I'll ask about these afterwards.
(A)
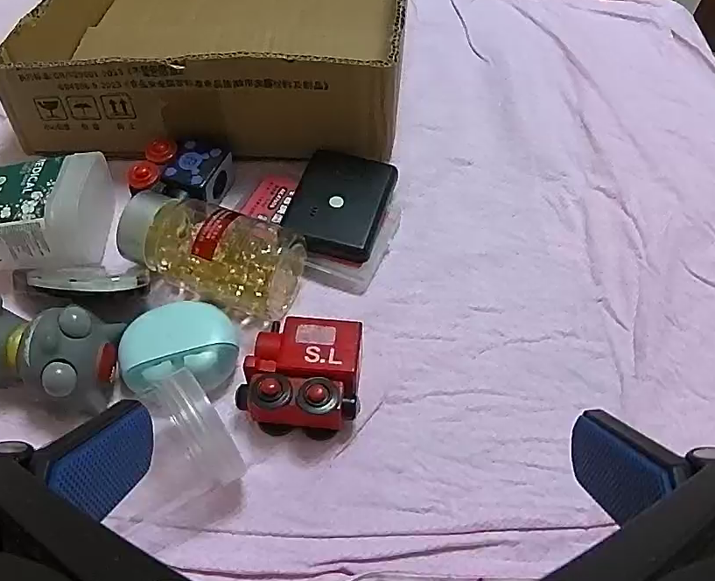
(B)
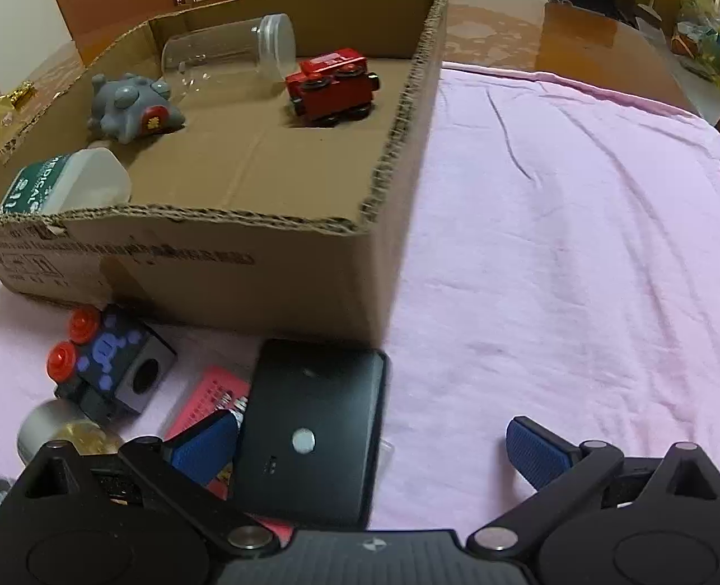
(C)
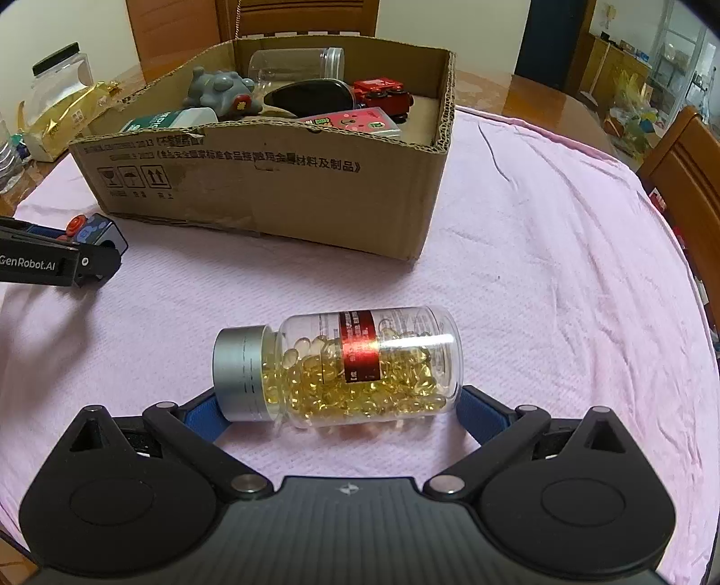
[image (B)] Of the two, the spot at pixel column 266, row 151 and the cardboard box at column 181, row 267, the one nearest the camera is the cardboard box at column 181, row 267.
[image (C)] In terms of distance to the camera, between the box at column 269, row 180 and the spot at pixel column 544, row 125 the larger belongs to the spot at pixel column 544, row 125.
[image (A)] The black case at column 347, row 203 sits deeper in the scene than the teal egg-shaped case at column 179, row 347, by 5.5 cm.
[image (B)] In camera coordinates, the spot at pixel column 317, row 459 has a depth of 12.2 cm.
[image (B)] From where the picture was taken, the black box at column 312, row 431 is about 12.7 cm away.
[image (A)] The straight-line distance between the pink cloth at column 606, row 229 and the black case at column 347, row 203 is 15.2 cm.
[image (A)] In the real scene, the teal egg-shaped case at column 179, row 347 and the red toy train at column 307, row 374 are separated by 6.2 cm, point to point.
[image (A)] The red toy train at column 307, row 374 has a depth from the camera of 28.4 cm.
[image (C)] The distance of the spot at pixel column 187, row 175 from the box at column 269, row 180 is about 5.3 cm.
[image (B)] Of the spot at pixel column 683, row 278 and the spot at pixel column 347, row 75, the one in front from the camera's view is the spot at pixel column 683, row 278.
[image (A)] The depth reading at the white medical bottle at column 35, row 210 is 31.2 cm.
